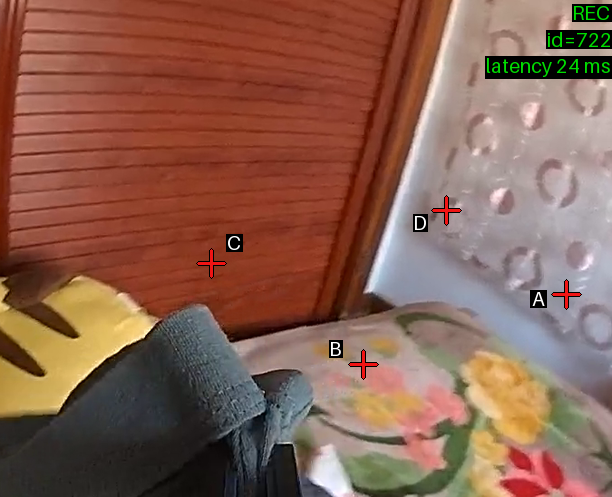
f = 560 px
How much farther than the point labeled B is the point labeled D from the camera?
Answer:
1195 mm
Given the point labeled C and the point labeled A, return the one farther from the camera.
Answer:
the point labeled A
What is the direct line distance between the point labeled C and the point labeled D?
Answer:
1259 mm
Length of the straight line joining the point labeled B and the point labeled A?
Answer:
1161 mm
